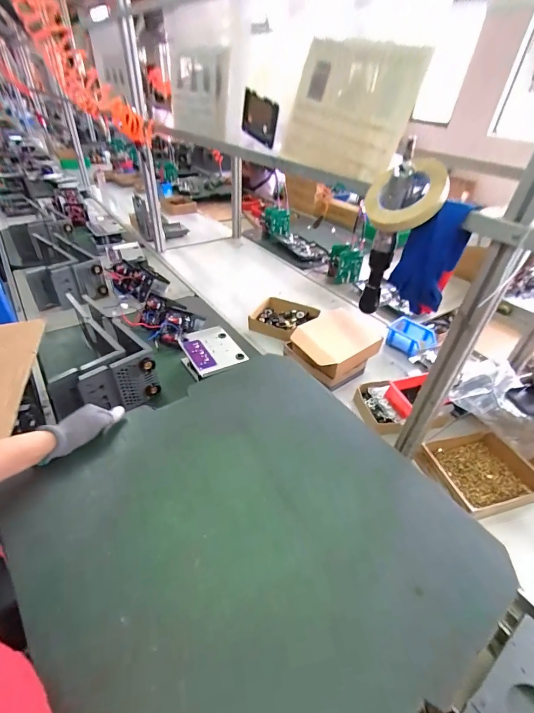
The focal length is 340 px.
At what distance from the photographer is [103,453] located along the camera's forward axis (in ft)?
1.845

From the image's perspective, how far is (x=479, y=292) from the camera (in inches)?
20.57

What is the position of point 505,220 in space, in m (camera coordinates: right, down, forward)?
(0.317, -0.180, 0.463)

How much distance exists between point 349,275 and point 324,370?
755 millimetres

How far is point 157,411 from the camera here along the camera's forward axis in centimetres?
63.8

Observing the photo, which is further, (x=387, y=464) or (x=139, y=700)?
(x=387, y=464)

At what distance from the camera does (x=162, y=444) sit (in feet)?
1.970

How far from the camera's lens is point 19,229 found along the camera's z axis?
1643 mm

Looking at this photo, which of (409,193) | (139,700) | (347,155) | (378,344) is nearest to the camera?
(139,700)

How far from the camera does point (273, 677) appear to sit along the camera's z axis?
38.7cm

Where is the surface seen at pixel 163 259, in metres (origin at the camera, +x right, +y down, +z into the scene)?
(-0.532, -0.497, 1.768)

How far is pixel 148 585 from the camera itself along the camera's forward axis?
427mm

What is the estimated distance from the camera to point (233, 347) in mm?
1027

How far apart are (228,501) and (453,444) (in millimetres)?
597

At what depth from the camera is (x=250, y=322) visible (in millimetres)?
1210

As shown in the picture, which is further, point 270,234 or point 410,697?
point 270,234

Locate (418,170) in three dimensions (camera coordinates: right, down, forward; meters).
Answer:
(0.235, -0.287, 0.541)

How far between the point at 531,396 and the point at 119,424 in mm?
1007

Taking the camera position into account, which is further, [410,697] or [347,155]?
[347,155]

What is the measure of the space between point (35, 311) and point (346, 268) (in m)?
1.325

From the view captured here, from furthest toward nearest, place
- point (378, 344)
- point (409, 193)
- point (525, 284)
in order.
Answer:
point (525, 284) → point (378, 344) → point (409, 193)

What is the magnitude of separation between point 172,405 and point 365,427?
0.391 meters

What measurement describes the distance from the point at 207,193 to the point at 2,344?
2202 millimetres
